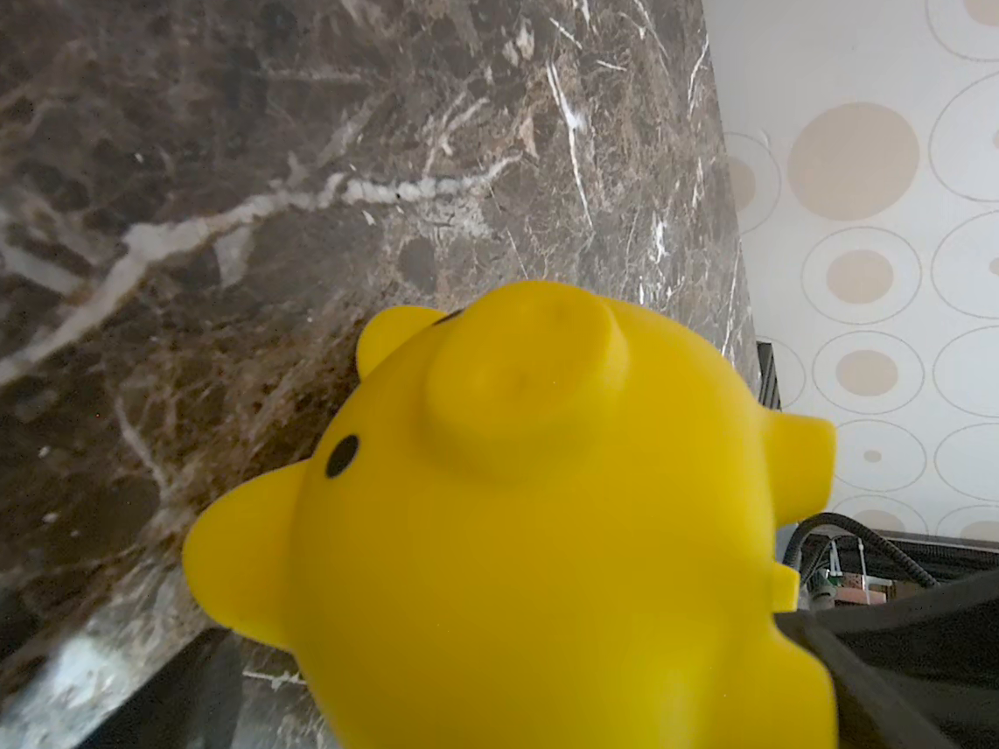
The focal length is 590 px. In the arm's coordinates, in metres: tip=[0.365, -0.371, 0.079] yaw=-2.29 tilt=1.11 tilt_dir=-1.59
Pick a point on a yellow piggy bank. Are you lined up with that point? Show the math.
Yellow piggy bank: pixel (543, 575)
Going straight down, the gripper lands at: (512, 659)
Error right in the image ≈ -0.014 m, after correcting for the viewing angle (in raw pixels, the point is right of the landing spot)
Error up in the image ≈ 0.017 m
Image right, in the arm's axes = (cos(yaw), sin(yaw)) = (cos(-2.29), sin(-2.29)) = (-0.659, -0.752)
Image up, in the arm's axes = (-sin(yaw), cos(yaw)) = (0.752, -0.659)
Move = error right × image right + error up × image up = -0.014 × (-0.659, -0.752) + 0.017 × (0.752, -0.659) = (0.022, -0.001) m
Target = tip + move = (0.365, -0.371) + (0.022, -0.001) = (0.387, -0.372) m
Length of the move = √(0.022² + (-0.001)²) = 0.022 m
Lined up (within 0.02 m)? 0.022 ≥ 0.02, so no
